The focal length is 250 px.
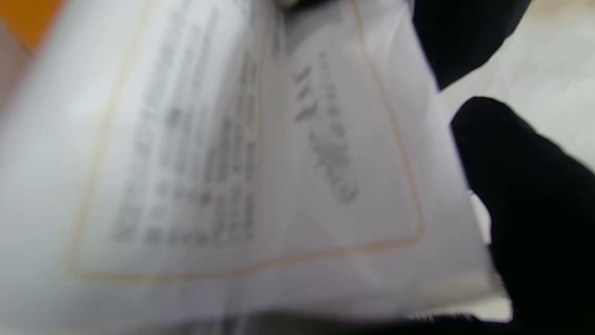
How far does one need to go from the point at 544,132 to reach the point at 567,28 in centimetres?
32.4

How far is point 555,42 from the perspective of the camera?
61.4 cm

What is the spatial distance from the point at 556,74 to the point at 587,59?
4.02 inches

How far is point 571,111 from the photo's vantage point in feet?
1.83

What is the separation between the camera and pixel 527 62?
597 mm

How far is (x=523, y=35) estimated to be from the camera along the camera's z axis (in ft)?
2.04

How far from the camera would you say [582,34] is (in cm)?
61.7

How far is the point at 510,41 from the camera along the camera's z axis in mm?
617

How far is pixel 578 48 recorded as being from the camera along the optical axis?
60.7 cm

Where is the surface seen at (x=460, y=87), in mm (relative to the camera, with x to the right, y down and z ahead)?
(374, -185, 576)

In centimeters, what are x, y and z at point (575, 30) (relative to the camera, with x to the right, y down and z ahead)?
(70.6, -35.0, 62.3)

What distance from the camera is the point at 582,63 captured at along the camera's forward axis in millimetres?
593

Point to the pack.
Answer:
(260,176)
